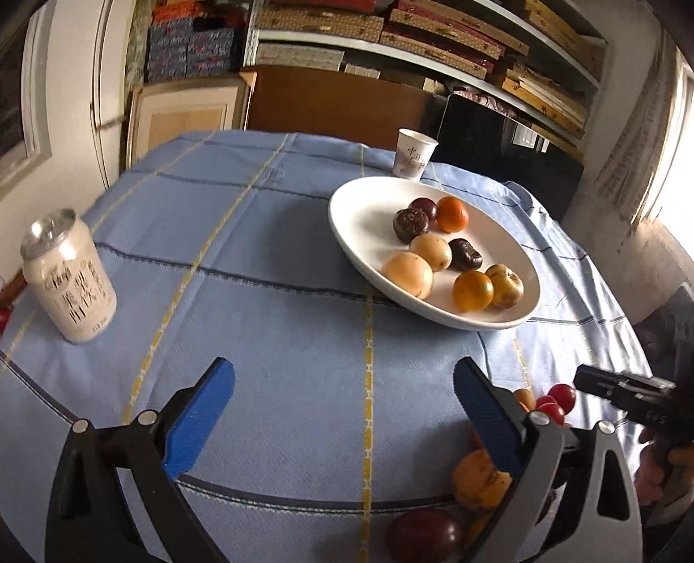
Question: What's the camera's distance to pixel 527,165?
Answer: 1103 millimeters

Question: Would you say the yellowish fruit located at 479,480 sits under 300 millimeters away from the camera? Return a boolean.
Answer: True

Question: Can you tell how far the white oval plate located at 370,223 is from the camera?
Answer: 310 millimeters

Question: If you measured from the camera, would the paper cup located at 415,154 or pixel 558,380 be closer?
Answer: Pixel 558,380

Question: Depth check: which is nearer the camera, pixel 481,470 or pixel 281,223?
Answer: Pixel 481,470

